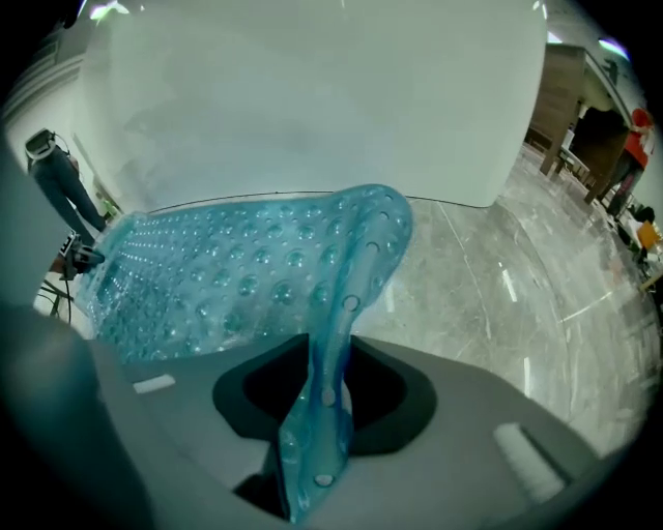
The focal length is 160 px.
| the surface at (376,171) depth value | 20.4 cm |
| the surface at (394,329) camera depth | 13.6 cm |
| depth to the surface at (421,242) | 17.5 cm |
| the surface at (325,139) depth from viewpoint | 18.1 cm |
| depth reading for the surface at (319,176) | 22.7 cm |
